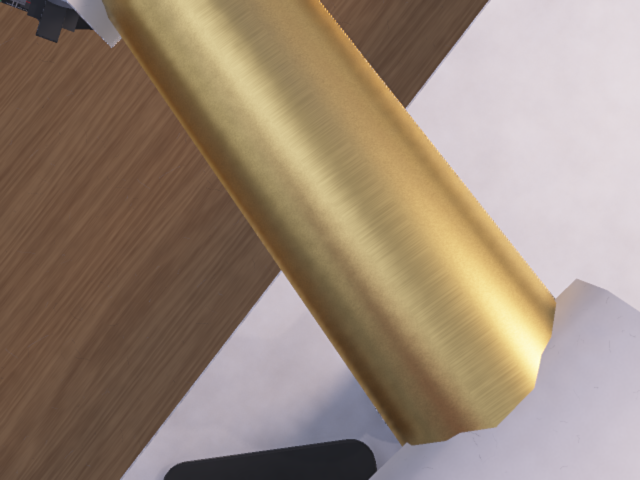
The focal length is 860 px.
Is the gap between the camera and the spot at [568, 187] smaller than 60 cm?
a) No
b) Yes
a
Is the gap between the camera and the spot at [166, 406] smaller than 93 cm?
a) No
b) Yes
a
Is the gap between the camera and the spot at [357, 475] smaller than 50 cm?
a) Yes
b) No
b
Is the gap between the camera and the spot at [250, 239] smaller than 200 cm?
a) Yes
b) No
a
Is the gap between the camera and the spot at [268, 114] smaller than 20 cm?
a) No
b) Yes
a
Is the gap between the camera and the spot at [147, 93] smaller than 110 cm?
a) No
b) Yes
a
